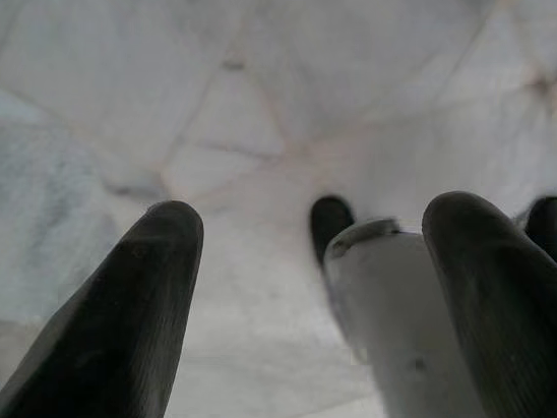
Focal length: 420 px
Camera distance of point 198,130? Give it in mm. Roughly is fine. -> Around 635 millimeters
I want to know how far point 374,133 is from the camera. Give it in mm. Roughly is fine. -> Around 617 millimeters
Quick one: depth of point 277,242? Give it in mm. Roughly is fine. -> Around 641 millimeters
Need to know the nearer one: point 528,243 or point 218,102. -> Point 528,243
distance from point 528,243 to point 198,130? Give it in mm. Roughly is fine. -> Around 595 millimeters
